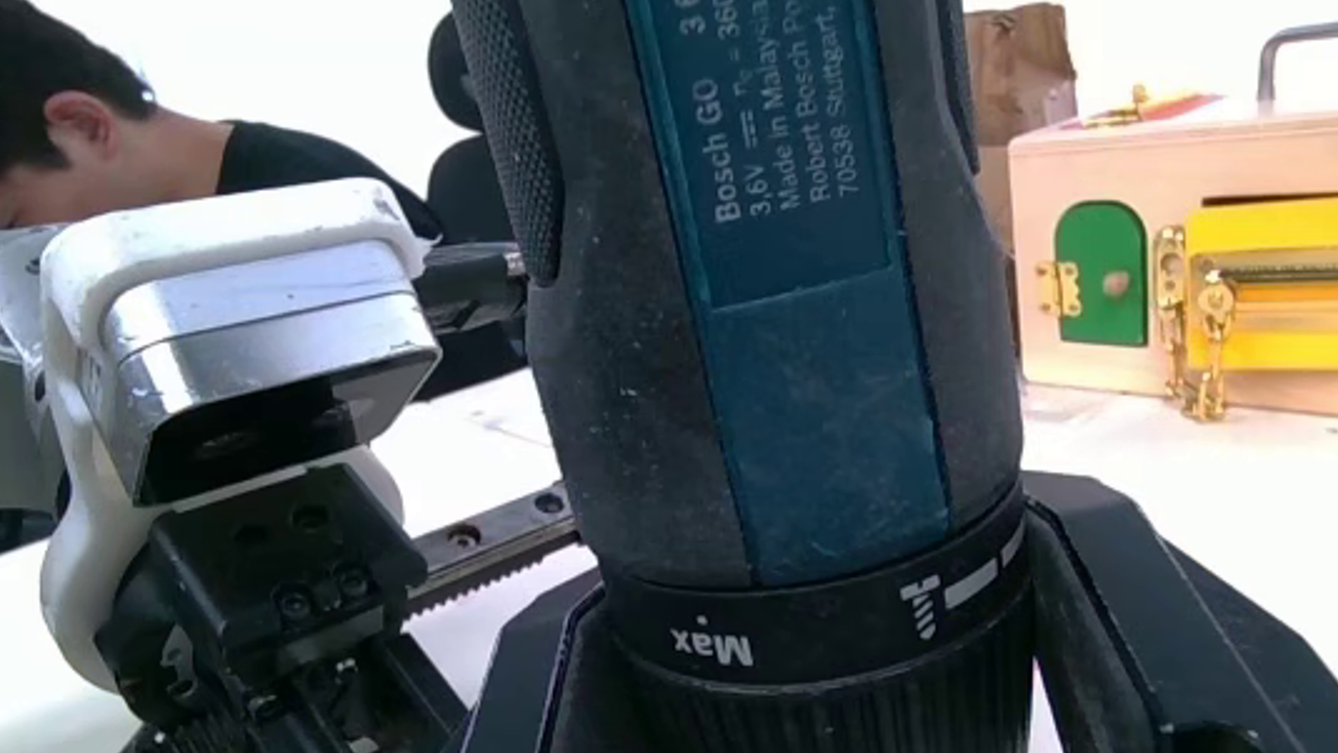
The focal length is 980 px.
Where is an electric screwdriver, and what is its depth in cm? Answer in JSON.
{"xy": [724, 93], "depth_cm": 6.1}
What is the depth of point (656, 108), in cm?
6.1
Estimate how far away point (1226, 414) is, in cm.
40.1
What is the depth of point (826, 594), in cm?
7.1
